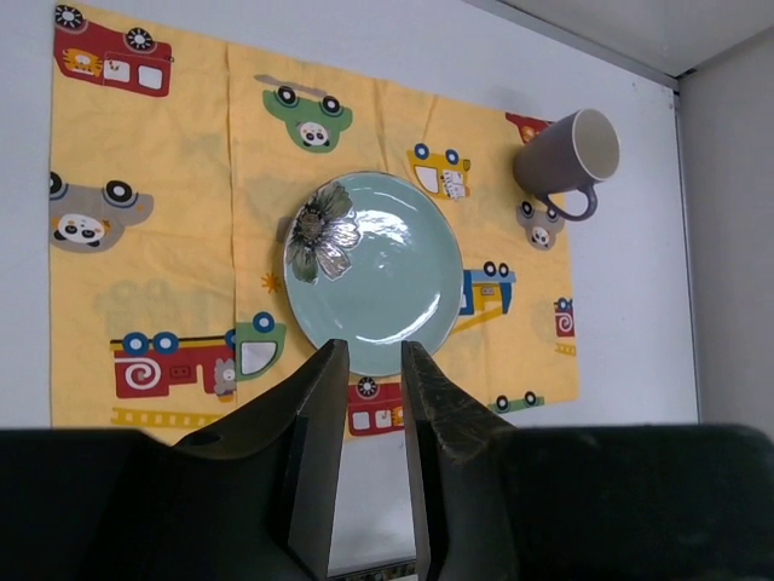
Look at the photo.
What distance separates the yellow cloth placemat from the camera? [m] 0.393
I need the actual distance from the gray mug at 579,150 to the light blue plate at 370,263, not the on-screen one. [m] 0.267
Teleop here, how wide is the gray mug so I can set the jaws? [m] 0.094
